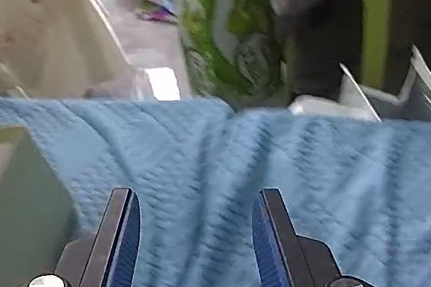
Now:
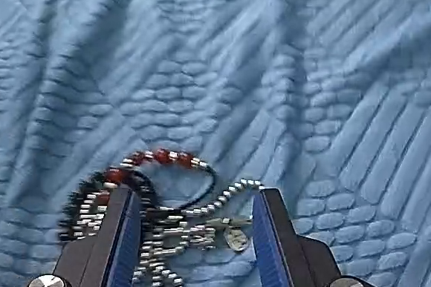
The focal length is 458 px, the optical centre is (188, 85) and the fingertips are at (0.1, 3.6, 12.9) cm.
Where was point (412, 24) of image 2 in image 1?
out of view
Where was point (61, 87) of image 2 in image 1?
[224, 221]
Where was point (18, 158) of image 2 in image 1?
[189, 271]
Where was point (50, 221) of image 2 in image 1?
out of view
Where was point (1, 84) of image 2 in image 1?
[163, 206]
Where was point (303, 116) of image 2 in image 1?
[395, 259]
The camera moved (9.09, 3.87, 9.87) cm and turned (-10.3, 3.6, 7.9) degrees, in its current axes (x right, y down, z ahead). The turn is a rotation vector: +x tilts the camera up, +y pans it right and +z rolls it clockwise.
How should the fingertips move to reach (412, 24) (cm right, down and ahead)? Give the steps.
Same point in image 1: out of view, so can't triangulate
Estimated depth ≈ 25.0 cm
Right of the camera ≈ 13.5 cm
Down from the camera ≈ -3.7 cm
From the fingertips = (right, down, depth) - fingertips = (13.5, -3.7, 25.0) - (0.1, 3.6, 12.9) = (13.4, -7.3, 12.1) cm
Between the fingers? no
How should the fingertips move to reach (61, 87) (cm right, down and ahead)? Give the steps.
Same point in image 1: (224, 221)
Lens distortion: small
Without the rotation = (224, 221) rotated by (10.3, -3.6, -7.9) degrees = (207, 131)
Parallax in x = 207 - 61 = 146 px
Pixels from centre = 207 - 188 = 19 px
Depth = (focal length * move right - pixels from centre * move ahead) / parallax = (458 * 9.09 - 19 * 9.87) / 146 = (4163.22 - 187.53) / 146 = 3975.69 / 146 = 27.2 cm
Right of the camera ≈ -7.8 cm
Down from the camera ≈ 0.1 cm
From the fingertips = (right, down, depth) - fingertips = (-7.8, 0.1, 27.2) - (0.1, 3.6, 12.9) = (-7.9, -3.5, 14.3) cm
Between the fingers? no
